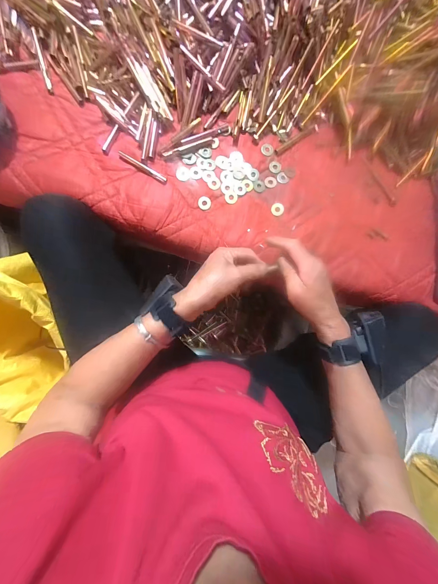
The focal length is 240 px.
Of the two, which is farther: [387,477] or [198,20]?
[198,20]

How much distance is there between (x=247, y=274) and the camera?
326 millimetres

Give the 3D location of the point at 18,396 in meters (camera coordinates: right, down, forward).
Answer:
(-0.428, 0.221, 0.501)

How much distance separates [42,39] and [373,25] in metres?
0.549

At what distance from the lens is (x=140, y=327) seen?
1.003 feet

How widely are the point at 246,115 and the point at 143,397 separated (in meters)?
0.481

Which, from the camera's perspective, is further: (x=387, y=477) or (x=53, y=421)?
(x=387, y=477)

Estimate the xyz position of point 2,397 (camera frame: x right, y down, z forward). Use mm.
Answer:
(-447, 216, 484)

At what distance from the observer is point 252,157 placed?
429 millimetres

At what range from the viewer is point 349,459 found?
1.061ft

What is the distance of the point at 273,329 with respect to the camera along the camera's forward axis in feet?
2.629

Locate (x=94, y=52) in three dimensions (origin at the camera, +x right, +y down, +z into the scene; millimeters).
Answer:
(-209, -401, 398)

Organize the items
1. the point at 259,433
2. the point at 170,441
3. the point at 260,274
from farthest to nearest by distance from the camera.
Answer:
1. the point at 260,274
2. the point at 259,433
3. the point at 170,441

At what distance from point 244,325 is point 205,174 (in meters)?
0.470

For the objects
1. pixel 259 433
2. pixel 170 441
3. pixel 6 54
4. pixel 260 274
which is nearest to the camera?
pixel 170 441

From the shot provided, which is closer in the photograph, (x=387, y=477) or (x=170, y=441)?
(x=170, y=441)

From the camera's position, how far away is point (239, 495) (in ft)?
0.629

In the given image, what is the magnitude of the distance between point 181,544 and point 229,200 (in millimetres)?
417

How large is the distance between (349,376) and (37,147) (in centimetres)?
58.6

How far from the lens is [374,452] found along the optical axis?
0.993ft

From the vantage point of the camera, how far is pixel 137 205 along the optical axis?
39.1 cm

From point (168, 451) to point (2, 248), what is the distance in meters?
0.635

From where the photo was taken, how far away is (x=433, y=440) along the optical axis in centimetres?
85.3
